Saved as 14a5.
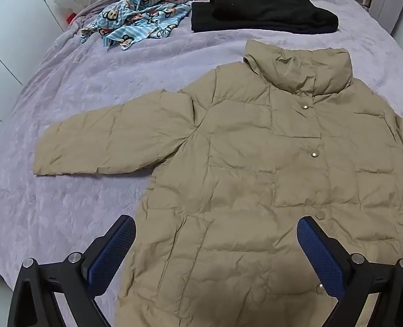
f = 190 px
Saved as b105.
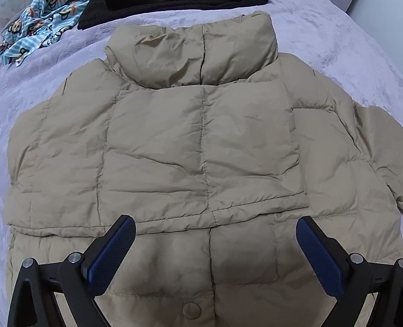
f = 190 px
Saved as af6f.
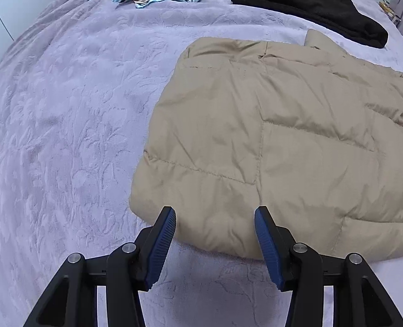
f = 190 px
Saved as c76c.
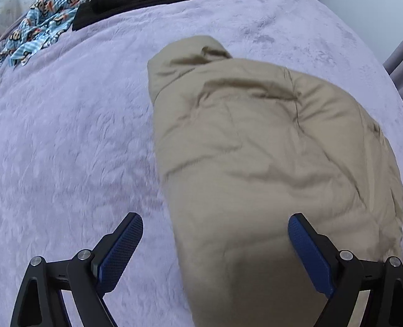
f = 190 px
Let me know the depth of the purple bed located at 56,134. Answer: 28.1 cm.
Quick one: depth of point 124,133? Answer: 27.2 cm.
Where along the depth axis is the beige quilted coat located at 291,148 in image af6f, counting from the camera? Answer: 14.7 cm.
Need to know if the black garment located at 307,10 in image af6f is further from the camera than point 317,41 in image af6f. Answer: Yes.
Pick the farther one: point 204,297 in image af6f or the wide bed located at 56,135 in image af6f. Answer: The wide bed located at 56,135 in image af6f.
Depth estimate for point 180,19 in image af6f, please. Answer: 30.0 cm.
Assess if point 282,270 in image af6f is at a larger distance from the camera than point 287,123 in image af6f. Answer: No.
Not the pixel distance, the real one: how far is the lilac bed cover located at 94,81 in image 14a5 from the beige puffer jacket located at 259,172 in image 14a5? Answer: 48.3 cm.
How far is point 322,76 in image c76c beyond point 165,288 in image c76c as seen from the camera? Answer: 9.2 cm.
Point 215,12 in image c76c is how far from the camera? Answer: 36.3 cm.
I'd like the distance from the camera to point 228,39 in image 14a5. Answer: 41.6 cm.
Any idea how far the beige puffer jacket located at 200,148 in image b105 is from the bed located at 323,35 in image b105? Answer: 42.6 cm.
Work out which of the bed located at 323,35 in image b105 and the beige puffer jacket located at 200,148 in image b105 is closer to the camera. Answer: The beige puffer jacket.
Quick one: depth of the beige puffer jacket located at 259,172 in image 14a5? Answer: 27.2 cm.
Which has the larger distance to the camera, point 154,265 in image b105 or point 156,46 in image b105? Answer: Point 156,46 in image b105.
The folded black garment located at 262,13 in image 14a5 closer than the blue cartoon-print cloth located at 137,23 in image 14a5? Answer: Yes.
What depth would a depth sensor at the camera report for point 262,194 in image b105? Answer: 16.3 cm.
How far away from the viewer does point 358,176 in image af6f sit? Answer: 12.6 cm.
